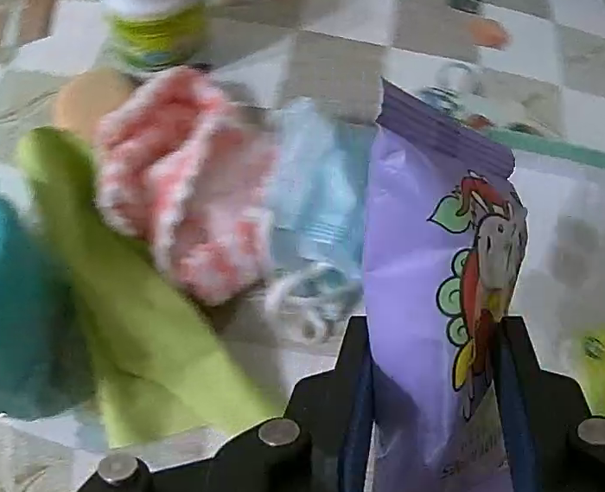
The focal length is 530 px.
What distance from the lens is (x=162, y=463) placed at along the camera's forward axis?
220 millimetres

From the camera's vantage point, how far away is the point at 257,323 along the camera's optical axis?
248 mm

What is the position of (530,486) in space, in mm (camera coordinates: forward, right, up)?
(72, 33, -39)

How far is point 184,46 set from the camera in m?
0.273

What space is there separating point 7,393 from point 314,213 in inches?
6.09

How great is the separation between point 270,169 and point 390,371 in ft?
0.496

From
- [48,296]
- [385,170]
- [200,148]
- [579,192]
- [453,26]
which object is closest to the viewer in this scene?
[385,170]

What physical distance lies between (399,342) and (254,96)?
0.742 feet

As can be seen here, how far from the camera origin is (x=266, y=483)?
74 mm

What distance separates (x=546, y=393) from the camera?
0.087m

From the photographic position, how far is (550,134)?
0.991 feet

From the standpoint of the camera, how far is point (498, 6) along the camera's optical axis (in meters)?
0.343

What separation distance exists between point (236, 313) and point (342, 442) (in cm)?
17.1

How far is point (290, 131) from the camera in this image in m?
0.241

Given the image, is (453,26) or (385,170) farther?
(453,26)

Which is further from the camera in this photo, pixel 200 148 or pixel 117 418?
pixel 200 148

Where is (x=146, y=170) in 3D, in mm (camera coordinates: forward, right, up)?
(225, -70, 31)

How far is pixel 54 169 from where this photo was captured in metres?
0.212

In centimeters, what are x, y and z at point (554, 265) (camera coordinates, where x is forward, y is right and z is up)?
(26.3, 13.5, -1.2)

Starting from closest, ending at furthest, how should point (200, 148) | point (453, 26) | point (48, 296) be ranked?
point (48, 296) < point (200, 148) < point (453, 26)

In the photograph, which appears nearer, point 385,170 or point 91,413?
point 385,170

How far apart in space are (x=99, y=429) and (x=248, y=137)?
6.09 inches

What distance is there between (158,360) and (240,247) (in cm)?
6.1
